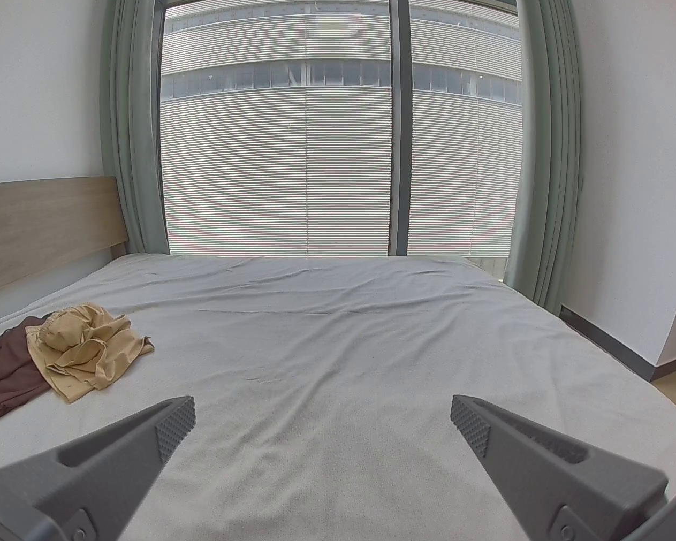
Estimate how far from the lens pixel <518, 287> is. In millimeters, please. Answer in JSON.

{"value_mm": 1487}

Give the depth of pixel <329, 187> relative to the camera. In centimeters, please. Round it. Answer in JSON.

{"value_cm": 153}

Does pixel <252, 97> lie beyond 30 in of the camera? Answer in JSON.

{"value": true}

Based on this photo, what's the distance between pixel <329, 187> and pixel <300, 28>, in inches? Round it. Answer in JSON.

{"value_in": 38}

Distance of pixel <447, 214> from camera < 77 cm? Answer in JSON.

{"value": false}

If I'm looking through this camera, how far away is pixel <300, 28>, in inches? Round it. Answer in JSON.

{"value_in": 49}

